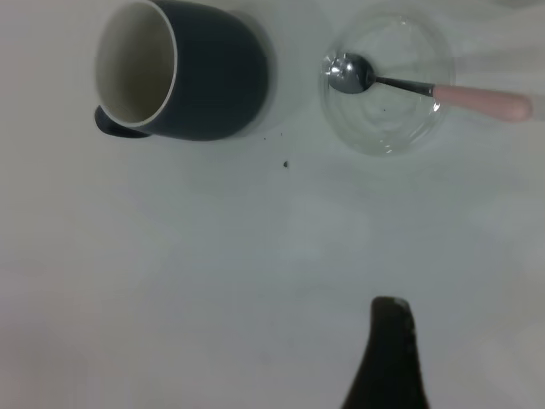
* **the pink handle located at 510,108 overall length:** 59 mm
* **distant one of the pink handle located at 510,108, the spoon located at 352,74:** the spoon
